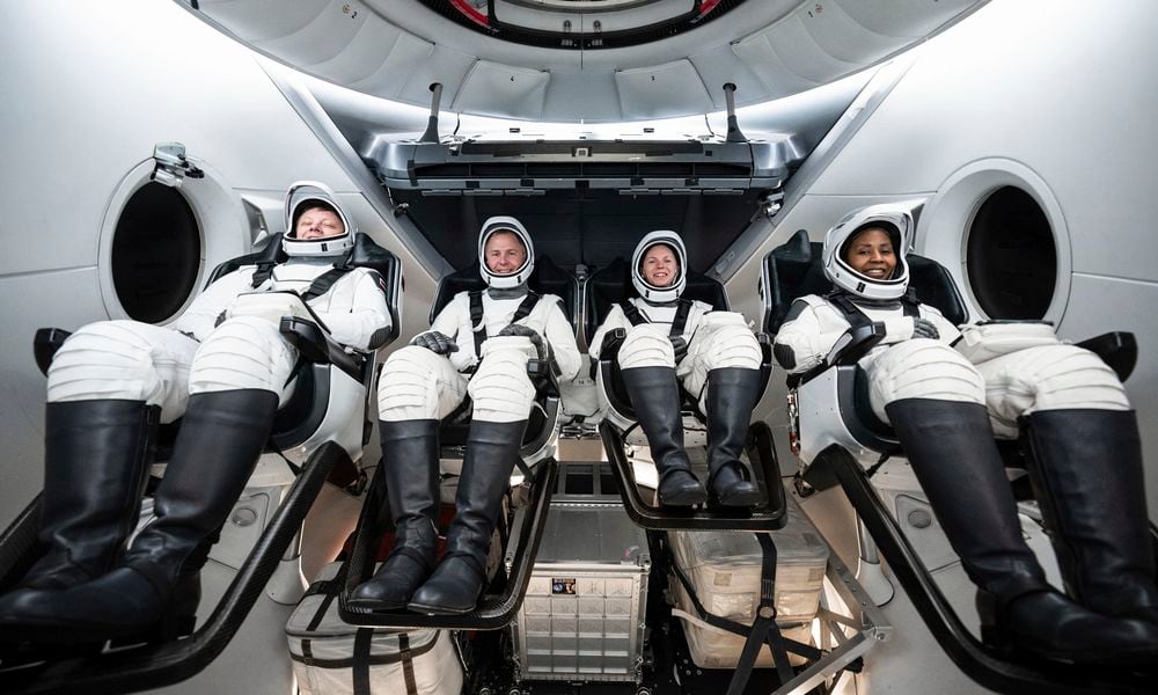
Tell me if the cargo storage bag at column 746, row 590 would slide into a 80 centimetres opening without touching the sides. Reply YES or NO.
YES
Planning a pinch grasp on the white helmet shell at column 854, row 227: how wide is it, in centimetres? Roughly is fine.
28 centimetres
Before I pick it up, is the gray floor storage container at column 585, row 595 wider than 51 centimetres? Reply YES or NO.
NO
Before I go further, how long is the black boot at column 471, row 519, in centimetres? Roughly is fine.
45 centimetres
